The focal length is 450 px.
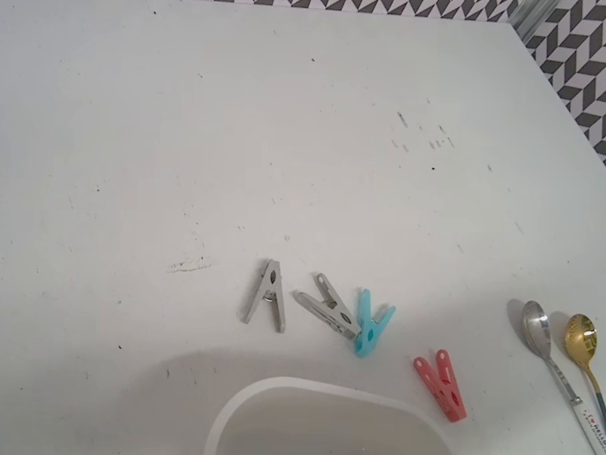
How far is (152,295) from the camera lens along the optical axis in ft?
1.040

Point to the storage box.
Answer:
(325,382)

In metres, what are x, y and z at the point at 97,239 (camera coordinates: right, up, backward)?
(-0.155, -0.010, -0.323)

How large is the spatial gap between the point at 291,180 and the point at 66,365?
10.16 inches

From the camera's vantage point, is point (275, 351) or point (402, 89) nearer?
point (275, 351)

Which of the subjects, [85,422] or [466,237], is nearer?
[85,422]

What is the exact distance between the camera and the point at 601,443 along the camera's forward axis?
0.419 meters

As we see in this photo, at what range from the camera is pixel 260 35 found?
1.796ft

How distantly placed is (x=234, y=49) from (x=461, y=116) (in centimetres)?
29.3

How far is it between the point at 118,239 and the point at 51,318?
7.8cm

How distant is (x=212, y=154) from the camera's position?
1.376 ft

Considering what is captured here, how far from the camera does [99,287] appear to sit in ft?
0.993

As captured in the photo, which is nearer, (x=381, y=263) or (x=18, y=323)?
(x=18, y=323)

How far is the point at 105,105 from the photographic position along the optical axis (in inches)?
15.68

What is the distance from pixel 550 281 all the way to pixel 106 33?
0.513 metres

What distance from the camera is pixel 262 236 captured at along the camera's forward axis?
39.1cm

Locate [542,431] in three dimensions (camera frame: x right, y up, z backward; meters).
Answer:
(0.209, -0.171, -0.407)

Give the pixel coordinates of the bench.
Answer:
[47, 169]

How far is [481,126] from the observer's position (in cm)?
63.3
